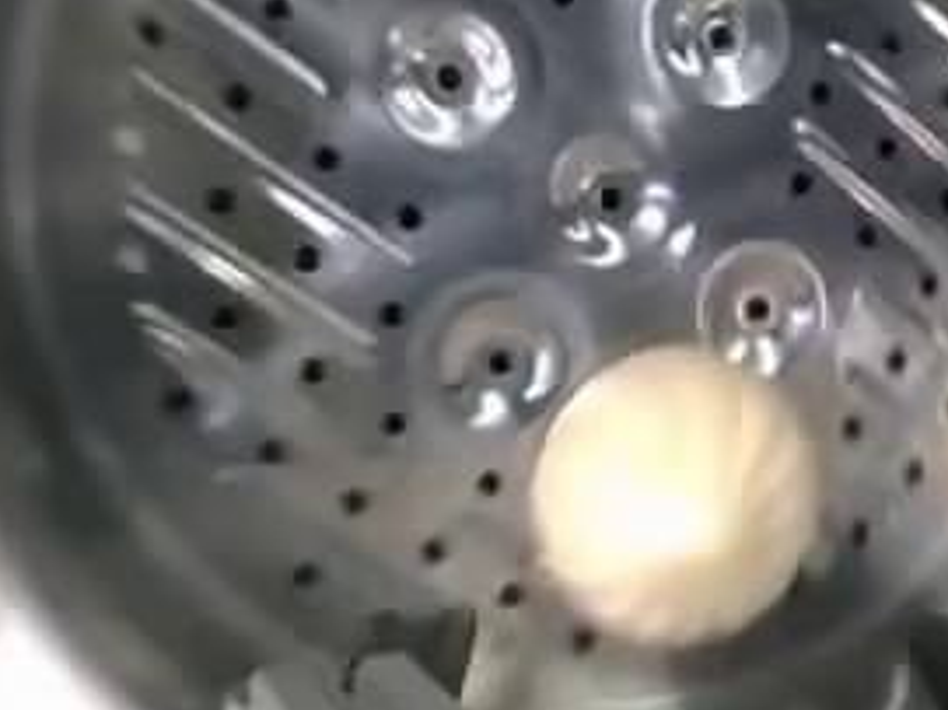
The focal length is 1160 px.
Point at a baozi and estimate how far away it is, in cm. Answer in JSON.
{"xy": [676, 498], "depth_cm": 27.8}
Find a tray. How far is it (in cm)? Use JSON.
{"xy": [564, 68], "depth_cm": 29.9}
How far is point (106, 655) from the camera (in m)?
0.221
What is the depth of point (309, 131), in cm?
28.4
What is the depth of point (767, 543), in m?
0.280
